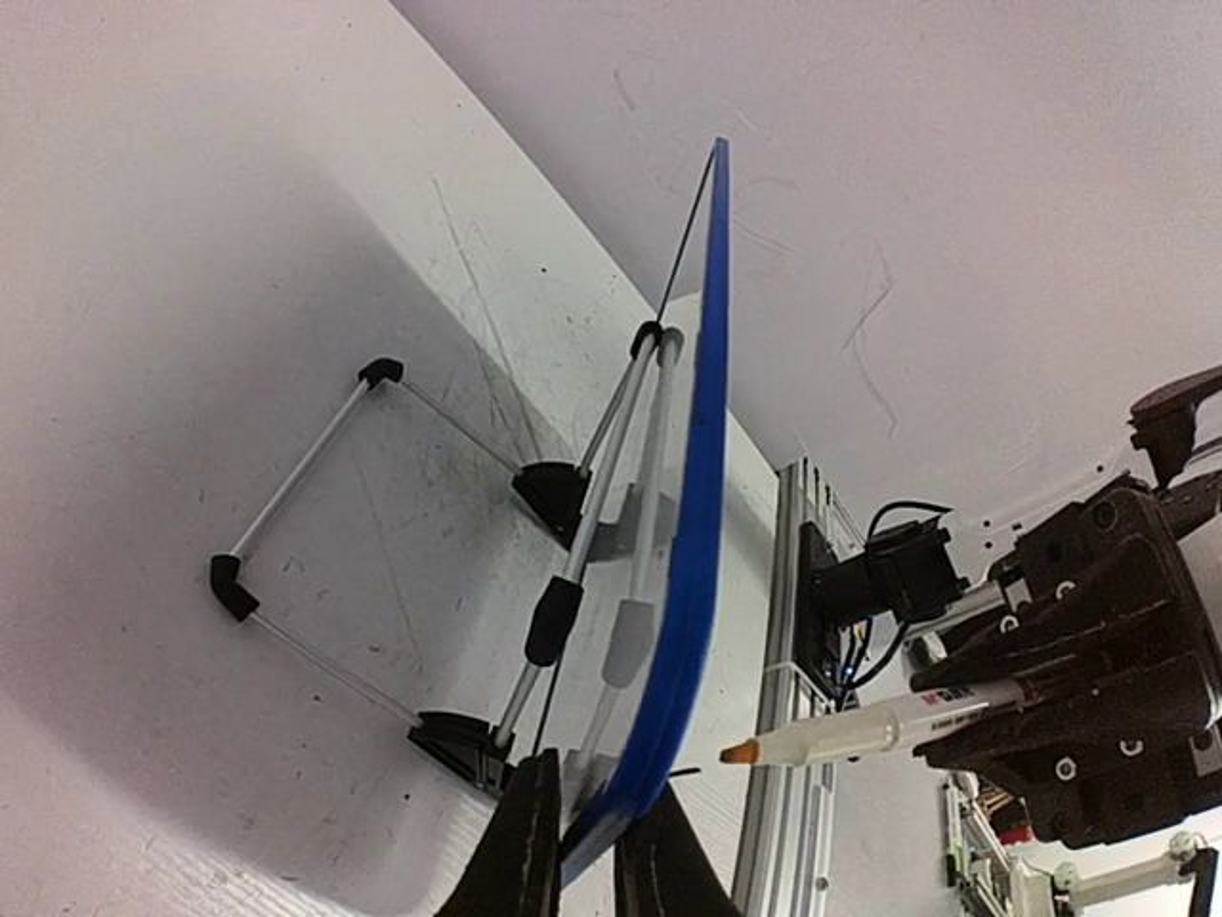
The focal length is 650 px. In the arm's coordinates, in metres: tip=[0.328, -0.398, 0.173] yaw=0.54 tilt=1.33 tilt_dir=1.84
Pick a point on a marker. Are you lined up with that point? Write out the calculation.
Marker: pixel (905, 721)
Where the gripper would land if lowered vertically: (246, 827)
Error right in the picture ≈ 0.037 m
Error up in the picture ≈ 0.006 m
Picture right, in the arm's axes = (cos(yaw), sin(yaw)) = (cos(0.54), sin(0.54)) = (0.858, 0.514)
Picture up, in the arm's axes = (-sin(yaw), cos(yaw)) = (-0.514, 0.858)
Move = error right × picture right + error up × picture up = 0.037 × (0.858, 0.514) + 0.006 × (-0.514, 0.858) = (0.029, 0.024) m
New position = tip + move = (0.328, -0.398) + (0.029, 0.024) = (0.357, -0.374) m
Length of the move = √(0.029² + 0.024²) = 0.038 m
Lined up (within 0.02 m)? 0.038 ≥ 0.02, so no
